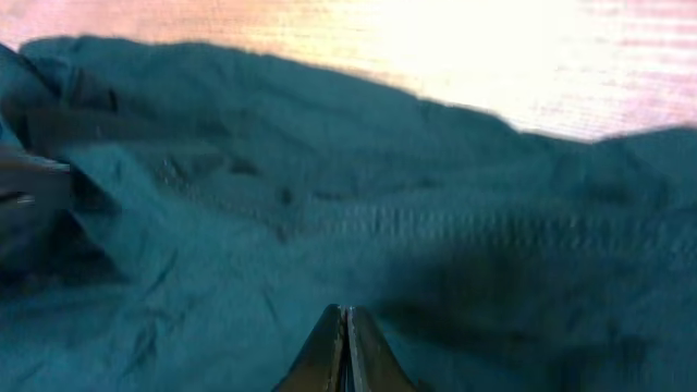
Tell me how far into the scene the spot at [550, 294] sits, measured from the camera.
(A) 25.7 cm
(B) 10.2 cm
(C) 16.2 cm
(C)

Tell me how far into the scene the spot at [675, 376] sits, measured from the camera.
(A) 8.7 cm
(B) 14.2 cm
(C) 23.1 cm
(B)

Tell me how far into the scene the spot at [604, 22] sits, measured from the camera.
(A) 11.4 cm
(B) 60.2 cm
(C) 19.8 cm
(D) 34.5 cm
(C)

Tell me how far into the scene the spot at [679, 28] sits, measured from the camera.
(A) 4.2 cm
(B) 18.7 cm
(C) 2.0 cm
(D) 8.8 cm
(B)

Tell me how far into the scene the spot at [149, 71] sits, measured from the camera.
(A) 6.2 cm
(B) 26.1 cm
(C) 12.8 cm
(B)

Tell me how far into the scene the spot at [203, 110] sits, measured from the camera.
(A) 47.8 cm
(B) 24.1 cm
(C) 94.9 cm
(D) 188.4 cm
(B)

